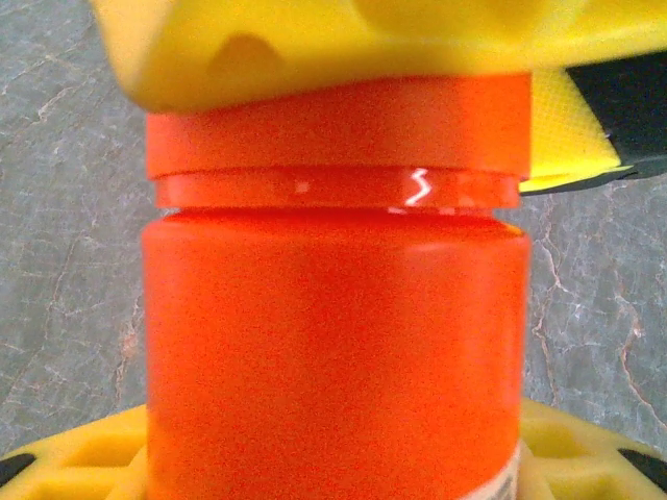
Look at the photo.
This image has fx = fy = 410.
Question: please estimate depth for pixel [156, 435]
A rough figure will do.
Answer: Approximately 57 mm.

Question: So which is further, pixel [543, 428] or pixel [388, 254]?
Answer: Pixel [543, 428].

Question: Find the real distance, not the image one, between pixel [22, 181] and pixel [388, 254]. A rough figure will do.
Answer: Approximately 341 mm.

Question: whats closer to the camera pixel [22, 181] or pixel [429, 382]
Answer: Pixel [429, 382].

